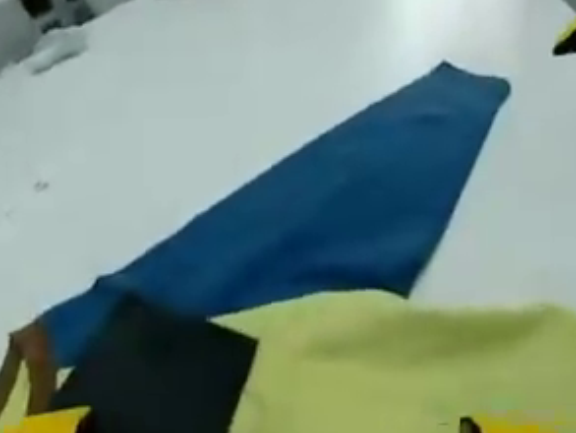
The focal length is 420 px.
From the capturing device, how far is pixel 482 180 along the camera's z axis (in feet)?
0.89

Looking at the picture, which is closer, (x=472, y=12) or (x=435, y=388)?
(x=435, y=388)

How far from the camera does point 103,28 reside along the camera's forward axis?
0.85 metres

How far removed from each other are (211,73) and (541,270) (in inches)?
16.23

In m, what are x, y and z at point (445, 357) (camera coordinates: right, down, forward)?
(0.075, 0.066, 0.181)

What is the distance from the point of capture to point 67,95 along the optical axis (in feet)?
1.74

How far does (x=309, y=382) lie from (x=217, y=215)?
0.14 meters

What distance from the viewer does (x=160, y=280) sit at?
0.24 meters

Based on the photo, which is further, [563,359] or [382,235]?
[382,235]

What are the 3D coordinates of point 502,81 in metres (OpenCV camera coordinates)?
(0.223, -0.142, 0.380)

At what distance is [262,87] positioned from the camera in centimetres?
42.3

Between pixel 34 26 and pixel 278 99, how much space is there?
199.6cm

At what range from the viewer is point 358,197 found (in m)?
0.27

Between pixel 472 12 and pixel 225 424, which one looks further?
pixel 472 12

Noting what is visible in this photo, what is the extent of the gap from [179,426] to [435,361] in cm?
12.2

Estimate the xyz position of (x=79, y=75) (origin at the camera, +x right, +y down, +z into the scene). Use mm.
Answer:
(-335, -231, 591)

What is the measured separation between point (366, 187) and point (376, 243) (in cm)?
5.3

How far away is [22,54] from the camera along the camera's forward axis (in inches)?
62.22

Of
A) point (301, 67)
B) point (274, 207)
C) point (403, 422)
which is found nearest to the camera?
point (403, 422)

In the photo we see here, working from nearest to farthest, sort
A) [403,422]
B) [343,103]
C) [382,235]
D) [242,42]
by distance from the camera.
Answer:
[403,422]
[382,235]
[343,103]
[242,42]

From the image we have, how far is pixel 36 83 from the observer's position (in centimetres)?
62.6

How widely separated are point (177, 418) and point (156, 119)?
0.32 meters

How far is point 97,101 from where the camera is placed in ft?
1.58
